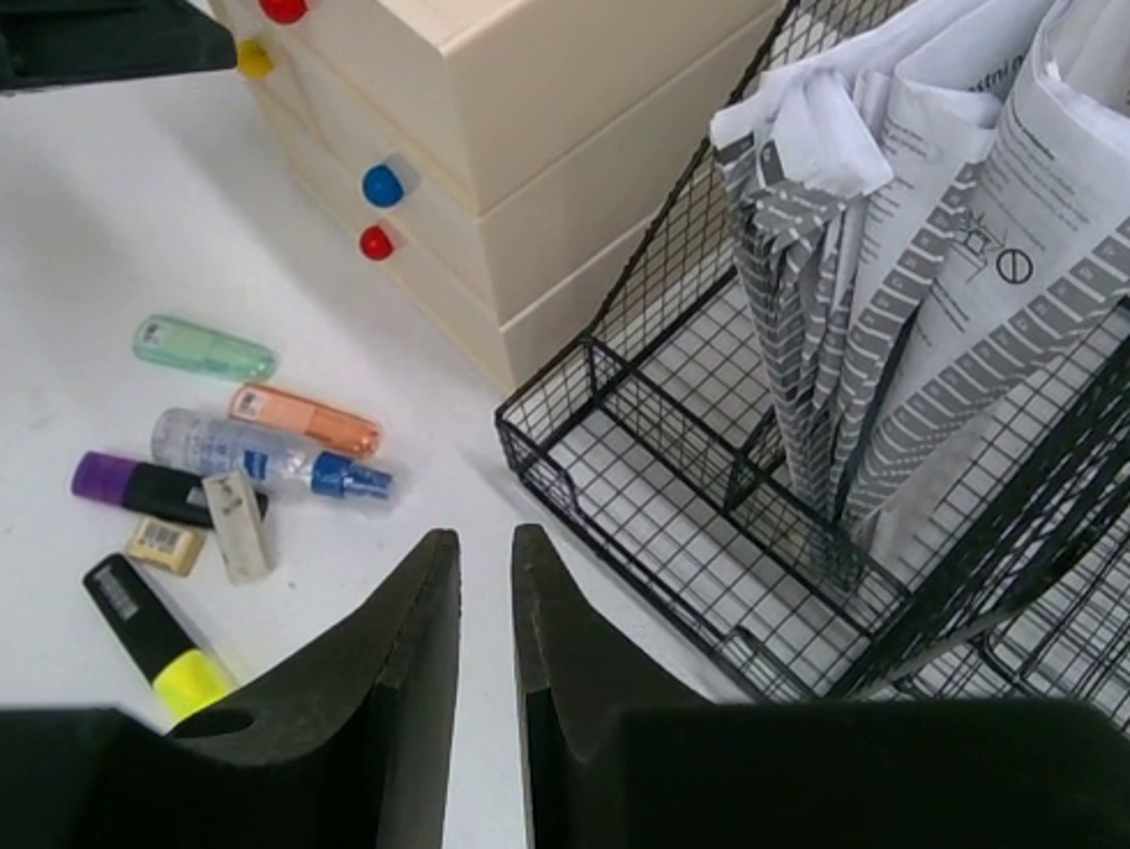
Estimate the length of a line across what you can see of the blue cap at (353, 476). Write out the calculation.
Physical size ≈ 4.0 cm
Edges: (312, 474), (392, 478)
Apparent size = √((392 - 312)² + (478 - 474)²) = 80 px
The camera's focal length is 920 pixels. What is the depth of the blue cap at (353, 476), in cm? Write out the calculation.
Depth = focal length · physical size / apparent size = 920 · 4.0 / 80 = 46.0 cm
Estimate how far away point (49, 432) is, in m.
0.51
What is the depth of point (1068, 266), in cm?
25.1
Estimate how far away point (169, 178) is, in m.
0.58
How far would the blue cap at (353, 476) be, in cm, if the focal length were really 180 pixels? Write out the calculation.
Depth = focal length · physical size / apparent size = 180 · 4.0 / 80 = 9.0 cm
